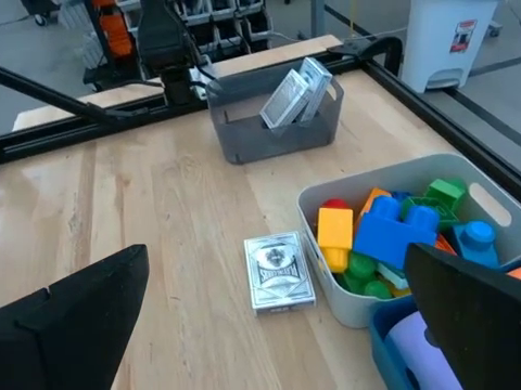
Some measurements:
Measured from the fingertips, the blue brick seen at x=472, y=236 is 31 centimeters away.
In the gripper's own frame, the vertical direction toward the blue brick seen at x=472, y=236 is down.
